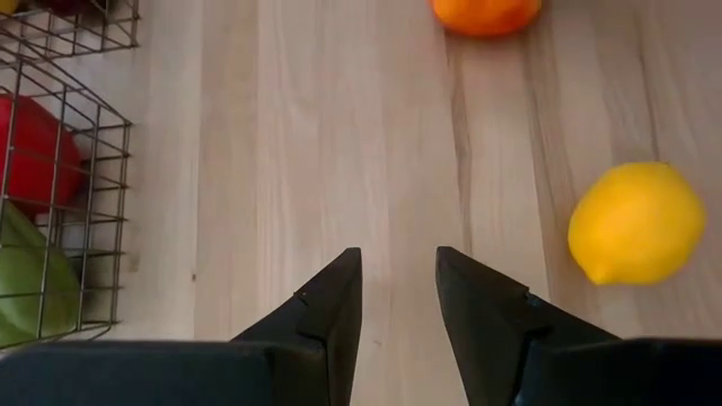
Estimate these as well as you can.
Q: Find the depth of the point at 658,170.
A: 0.182 meters
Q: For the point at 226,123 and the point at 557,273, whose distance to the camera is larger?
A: the point at 226,123
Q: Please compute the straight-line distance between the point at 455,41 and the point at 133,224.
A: 0.270 meters
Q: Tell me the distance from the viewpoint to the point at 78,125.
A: 0.296 meters
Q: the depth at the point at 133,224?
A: 0.273 meters
